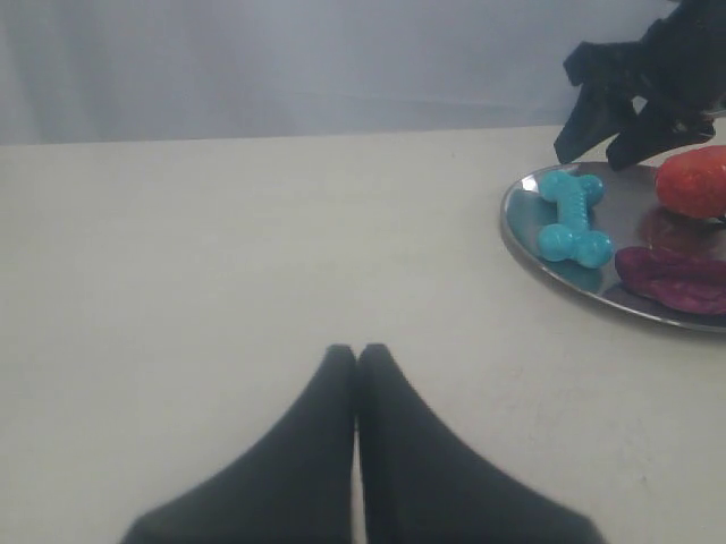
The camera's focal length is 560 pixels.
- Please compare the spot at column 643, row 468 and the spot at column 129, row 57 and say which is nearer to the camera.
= spot at column 643, row 468
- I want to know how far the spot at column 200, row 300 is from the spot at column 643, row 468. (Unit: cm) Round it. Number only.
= 30
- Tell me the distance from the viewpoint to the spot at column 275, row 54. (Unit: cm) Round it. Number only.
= 77
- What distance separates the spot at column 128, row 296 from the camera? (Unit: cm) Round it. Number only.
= 41
